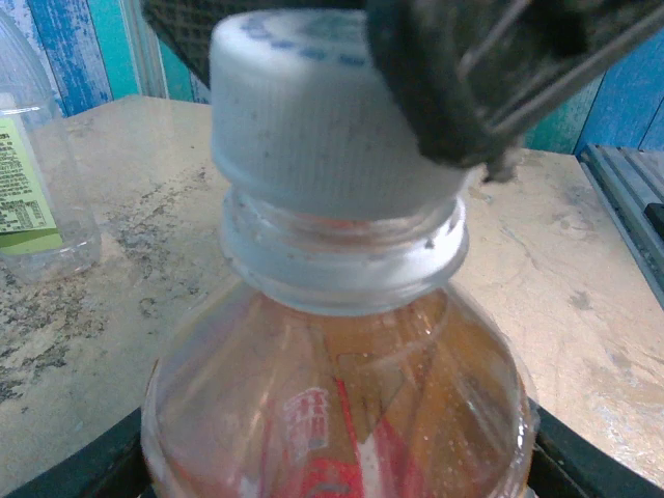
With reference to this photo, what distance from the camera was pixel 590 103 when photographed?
22.27 inches

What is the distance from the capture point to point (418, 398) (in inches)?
2.54

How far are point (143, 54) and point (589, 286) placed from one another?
0.745 m

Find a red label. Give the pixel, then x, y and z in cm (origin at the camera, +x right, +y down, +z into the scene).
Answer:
[334, 479], at (0.0, 3.4, 5.9)

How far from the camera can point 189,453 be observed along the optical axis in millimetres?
64

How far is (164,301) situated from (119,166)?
0.250m

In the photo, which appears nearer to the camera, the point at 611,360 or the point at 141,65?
the point at 611,360

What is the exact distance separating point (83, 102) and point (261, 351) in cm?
70.7

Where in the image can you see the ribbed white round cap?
[300, 115]

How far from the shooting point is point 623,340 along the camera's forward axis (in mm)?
269

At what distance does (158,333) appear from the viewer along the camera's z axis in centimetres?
25.4

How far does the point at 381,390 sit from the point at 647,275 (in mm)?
375

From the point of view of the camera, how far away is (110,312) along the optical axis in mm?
267

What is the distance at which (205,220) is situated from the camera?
1.208 feet

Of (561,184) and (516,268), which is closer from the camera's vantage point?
(516,268)

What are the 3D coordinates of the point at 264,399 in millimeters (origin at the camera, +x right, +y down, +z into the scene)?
(-11, 24, 64)

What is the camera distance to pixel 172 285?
0.958 feet

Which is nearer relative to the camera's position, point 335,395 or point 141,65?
point 335,395

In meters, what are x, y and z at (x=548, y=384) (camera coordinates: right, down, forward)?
(0.126, 0.079, 0.237)
